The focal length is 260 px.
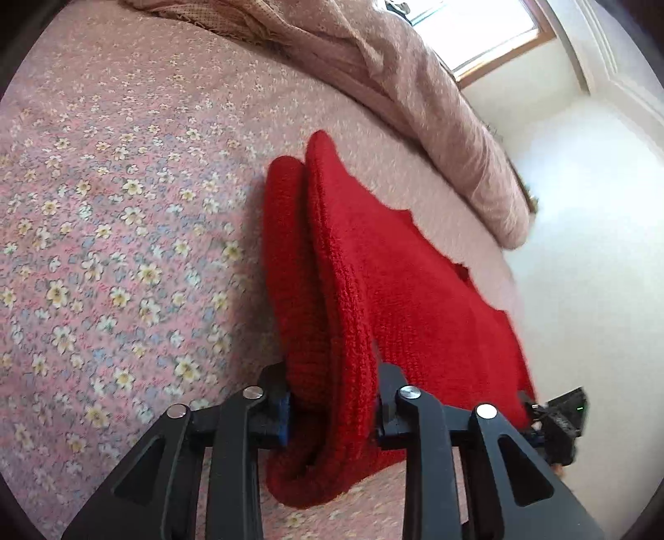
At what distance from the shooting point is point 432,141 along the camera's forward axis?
0.446 metres

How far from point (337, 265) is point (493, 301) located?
52.1cm

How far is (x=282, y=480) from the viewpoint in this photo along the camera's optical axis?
7.4 cm

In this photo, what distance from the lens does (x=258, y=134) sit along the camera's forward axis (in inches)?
7.11

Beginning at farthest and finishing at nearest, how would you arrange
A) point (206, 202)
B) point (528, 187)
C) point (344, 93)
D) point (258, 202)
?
point (528, 187) → point (344, 93) → point (258, 202) → point (206, 202)

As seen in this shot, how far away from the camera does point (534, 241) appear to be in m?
1.578

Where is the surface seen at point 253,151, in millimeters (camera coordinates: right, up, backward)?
(-60, 96, -169)

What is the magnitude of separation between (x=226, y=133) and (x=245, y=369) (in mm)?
163

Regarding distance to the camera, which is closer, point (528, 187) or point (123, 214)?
point (123, 214)

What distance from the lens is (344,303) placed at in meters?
0.090

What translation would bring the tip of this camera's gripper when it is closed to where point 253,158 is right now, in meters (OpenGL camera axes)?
(-0.058, 0.124, -0.036)

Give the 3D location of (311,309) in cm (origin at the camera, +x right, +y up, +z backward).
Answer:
(-0.8, -1.2, -9.9)

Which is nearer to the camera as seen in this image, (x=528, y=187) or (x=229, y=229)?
(x=229, y=229)

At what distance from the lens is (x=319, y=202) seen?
0.398ft

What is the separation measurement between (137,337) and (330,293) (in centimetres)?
8.4

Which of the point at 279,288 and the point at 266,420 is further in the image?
the point at 279,288

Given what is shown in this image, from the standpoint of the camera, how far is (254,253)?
0.140 m

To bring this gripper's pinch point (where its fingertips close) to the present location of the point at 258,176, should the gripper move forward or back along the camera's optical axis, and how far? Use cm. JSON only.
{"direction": "forward", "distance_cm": 3.2}

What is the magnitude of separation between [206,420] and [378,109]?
1.625ft

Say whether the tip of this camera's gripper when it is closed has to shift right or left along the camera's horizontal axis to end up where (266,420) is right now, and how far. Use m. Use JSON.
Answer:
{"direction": "left", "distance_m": 0.020}

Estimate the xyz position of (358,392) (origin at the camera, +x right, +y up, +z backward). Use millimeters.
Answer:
(8, -35, -74)

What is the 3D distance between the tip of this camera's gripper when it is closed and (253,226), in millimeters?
83

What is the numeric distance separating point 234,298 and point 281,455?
7.7 centimetres

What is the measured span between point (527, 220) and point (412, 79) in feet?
2.789

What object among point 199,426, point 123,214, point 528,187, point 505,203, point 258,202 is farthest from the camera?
point 528,187

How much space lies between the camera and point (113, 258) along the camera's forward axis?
0.083 meters

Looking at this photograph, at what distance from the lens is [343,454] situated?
0.218 ft
